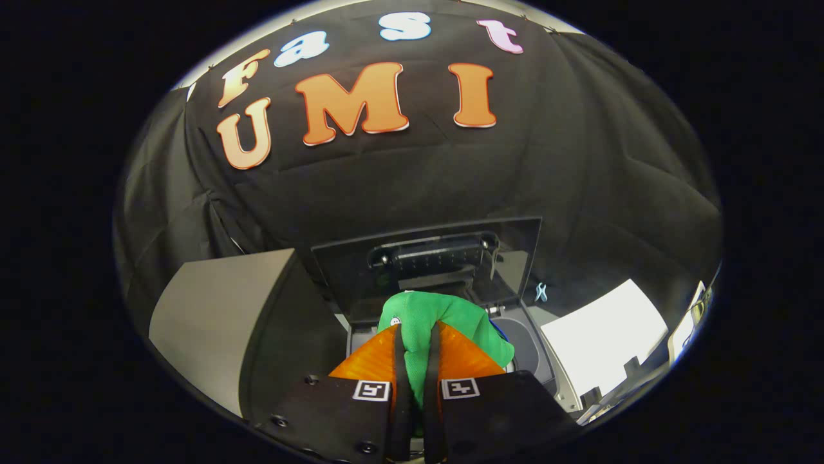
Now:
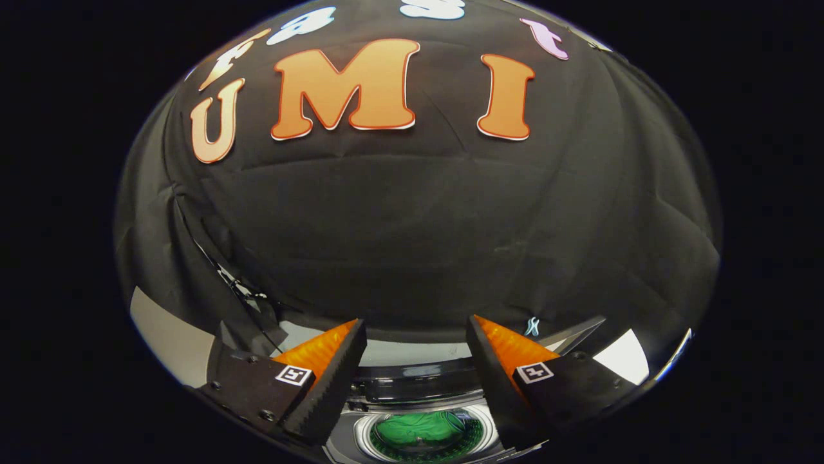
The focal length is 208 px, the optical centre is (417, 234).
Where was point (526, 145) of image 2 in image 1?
[495, 130]
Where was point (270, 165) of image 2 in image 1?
[303, 165]
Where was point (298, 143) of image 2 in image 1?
[325, 146]
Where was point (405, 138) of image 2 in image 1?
[404, 136]
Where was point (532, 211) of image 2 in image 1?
[512, 180]
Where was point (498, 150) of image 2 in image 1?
[474, 136]
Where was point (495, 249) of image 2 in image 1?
[488, 214]
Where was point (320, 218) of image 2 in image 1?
[347, 201]
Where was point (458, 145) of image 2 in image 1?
[443, 136]
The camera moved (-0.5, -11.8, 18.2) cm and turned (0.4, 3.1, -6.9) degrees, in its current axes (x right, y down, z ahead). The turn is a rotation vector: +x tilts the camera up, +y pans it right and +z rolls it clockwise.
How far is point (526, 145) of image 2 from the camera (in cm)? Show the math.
Same point in image 1: (495, 130)
Lens distortion: too large to triangulate
Depth ≈ 50.0 cm
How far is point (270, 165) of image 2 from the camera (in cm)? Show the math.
Same point in image 1: (303, 165)
Lens distortion: too large to triangulate
Depth ≈ 43.7 cm
